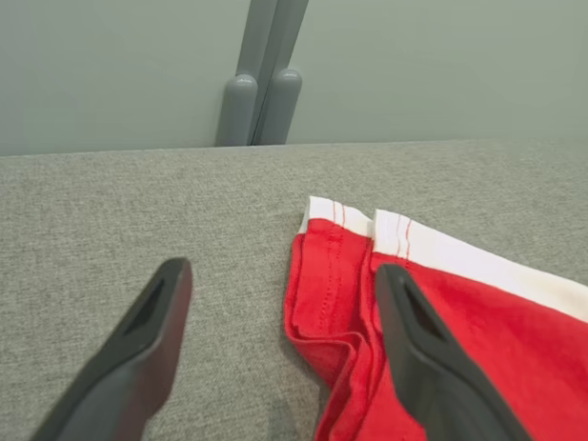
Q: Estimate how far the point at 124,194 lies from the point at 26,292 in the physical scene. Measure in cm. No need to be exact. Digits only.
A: 6
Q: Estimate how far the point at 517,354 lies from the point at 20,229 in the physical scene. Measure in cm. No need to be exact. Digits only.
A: 18
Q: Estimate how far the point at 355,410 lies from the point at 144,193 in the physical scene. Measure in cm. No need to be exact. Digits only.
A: 11
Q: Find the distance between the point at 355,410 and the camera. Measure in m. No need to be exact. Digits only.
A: 0.13
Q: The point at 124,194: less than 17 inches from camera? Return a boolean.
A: true
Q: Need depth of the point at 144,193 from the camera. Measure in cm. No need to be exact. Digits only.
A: 18
